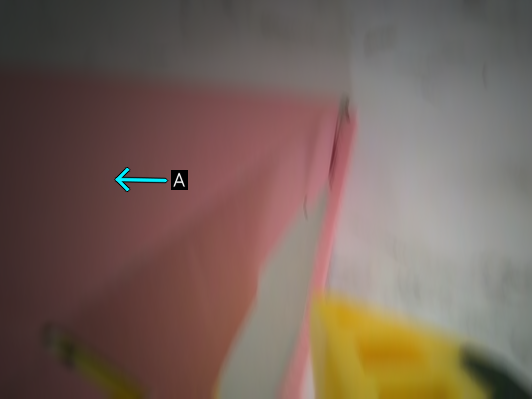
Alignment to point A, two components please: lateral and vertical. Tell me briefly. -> Slide 3.2 centimeters to the left and 3.4 centimeters up.
